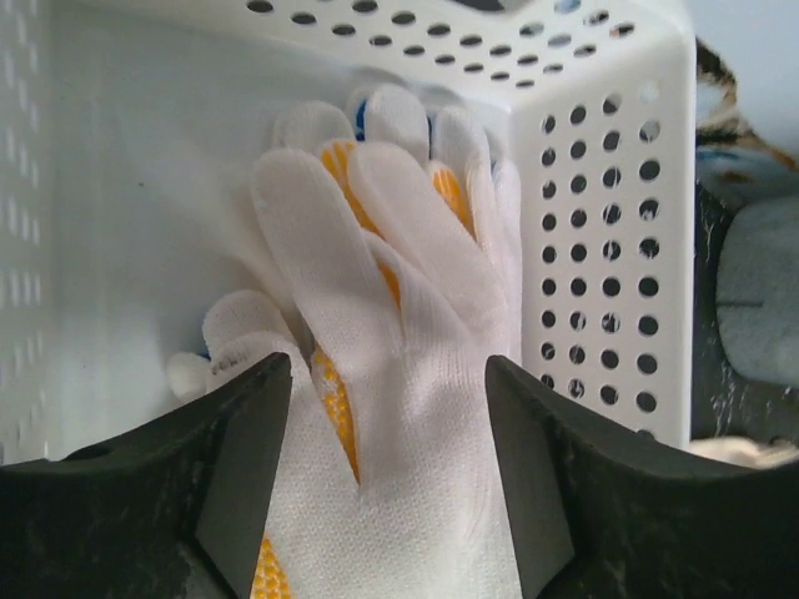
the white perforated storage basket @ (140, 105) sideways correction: Left: 3 inches.
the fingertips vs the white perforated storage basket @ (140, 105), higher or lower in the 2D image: Lower.
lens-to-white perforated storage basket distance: 6 inches.
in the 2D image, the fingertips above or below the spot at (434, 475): Above.
